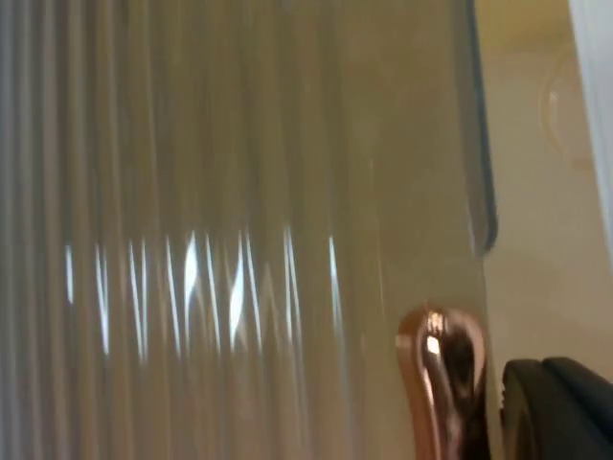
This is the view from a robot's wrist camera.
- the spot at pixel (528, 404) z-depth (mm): 102
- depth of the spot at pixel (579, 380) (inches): 4.2
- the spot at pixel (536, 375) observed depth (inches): 4.3
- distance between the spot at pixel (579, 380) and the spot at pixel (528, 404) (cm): 1.2
